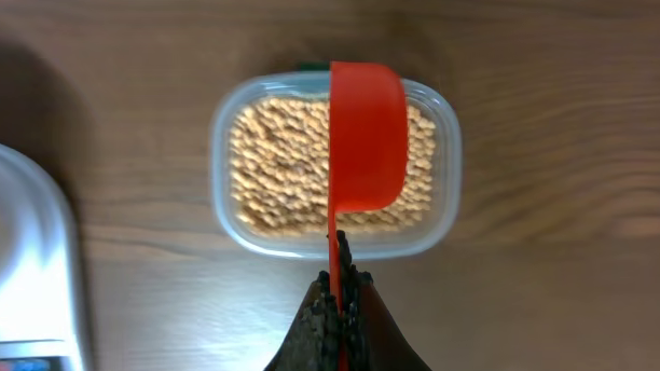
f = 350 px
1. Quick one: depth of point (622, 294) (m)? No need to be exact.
0.32 metres
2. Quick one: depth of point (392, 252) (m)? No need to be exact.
0.24 metres
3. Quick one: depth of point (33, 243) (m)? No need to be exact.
0.26 metres
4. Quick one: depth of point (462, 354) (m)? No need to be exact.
0.32 metres
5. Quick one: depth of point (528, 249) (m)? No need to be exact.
0.31 metres
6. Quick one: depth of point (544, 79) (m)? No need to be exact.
0.30 metres
